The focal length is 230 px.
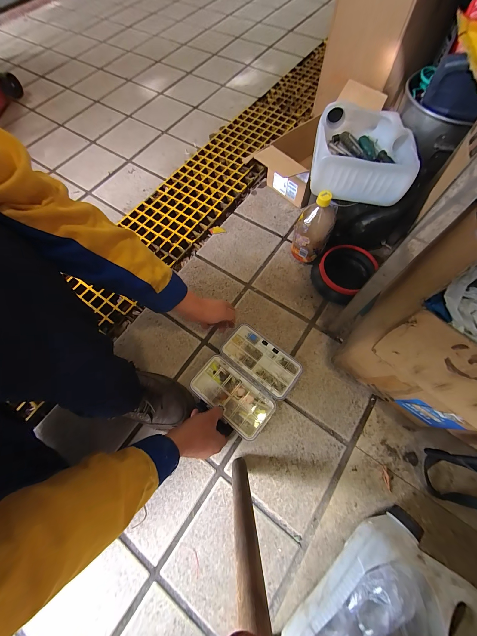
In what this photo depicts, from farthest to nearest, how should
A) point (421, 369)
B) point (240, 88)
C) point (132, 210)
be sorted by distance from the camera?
point (240, 88) → point (132, 210) → point (421, 369)

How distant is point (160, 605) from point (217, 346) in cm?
50.6

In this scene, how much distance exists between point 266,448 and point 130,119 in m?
1.404

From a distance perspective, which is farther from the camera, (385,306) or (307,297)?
(307,297)

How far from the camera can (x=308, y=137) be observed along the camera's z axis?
0.772 metres

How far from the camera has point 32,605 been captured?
212 mm

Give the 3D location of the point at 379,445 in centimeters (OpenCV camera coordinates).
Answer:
(31.4, 28.4, 51.1)

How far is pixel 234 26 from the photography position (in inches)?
52.57

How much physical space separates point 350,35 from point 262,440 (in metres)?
1.227

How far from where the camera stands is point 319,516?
1.543 ft

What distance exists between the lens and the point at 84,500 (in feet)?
0.883

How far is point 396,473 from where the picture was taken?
19.44 inches

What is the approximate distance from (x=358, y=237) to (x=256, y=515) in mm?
711

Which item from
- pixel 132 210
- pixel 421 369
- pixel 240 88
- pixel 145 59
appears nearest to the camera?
pixel 421 369

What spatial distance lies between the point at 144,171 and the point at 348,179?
777mm

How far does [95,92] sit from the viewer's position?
44.42 inches

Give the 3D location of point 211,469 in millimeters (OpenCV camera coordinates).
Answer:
(-60, 334, 506)

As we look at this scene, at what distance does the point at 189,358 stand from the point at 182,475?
26.0 centimetres

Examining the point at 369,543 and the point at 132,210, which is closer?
the point at 369,543

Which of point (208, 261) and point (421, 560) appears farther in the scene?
point (208, 261)

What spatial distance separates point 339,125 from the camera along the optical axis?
63.2 cm

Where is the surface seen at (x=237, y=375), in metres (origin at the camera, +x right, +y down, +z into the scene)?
(-0.002, 0.137, 0.548)

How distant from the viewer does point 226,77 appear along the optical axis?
112.0 cm
